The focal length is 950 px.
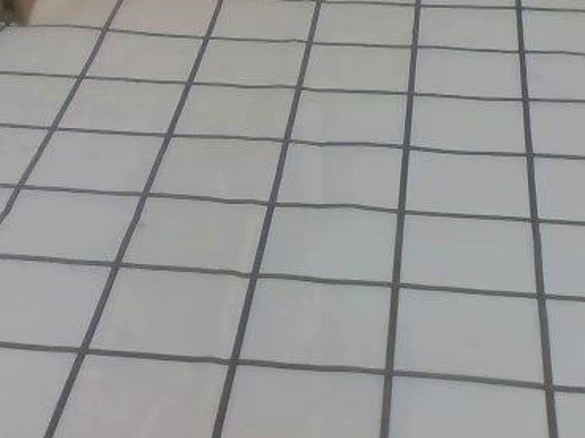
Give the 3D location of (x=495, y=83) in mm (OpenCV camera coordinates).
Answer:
(86, -57, 407)

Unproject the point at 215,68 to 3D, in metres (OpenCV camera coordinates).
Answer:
(-0.033, -0.065, 0.423)

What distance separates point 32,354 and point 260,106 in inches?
5.98

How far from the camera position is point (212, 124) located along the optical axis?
39.0 cm

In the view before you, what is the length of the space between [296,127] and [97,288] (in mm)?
113

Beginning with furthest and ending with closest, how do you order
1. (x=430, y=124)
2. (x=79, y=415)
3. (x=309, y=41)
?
(x=309, y=41) → (x=430, y=124) → (x=79, y=415)

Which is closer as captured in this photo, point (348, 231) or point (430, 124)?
point (348, 231)

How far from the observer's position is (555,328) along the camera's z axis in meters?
0.296

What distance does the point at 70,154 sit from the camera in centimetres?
37.7

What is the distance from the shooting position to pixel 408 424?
0.882 ft

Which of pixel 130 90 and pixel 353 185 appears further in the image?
pixel 130 90

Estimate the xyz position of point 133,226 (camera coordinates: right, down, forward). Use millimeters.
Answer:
(-56, 3, 342)

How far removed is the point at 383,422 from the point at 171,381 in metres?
0.065

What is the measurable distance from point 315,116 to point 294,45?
0.191 feet

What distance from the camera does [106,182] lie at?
14.26 inches

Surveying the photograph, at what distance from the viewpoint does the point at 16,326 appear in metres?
0.305

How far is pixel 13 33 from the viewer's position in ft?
1.477

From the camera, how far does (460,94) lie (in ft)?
1.315

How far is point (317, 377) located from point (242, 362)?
23 mm

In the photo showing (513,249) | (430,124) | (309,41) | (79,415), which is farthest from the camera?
(309,41)

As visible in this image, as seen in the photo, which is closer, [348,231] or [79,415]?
[79,415]

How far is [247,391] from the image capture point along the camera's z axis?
28.1cm
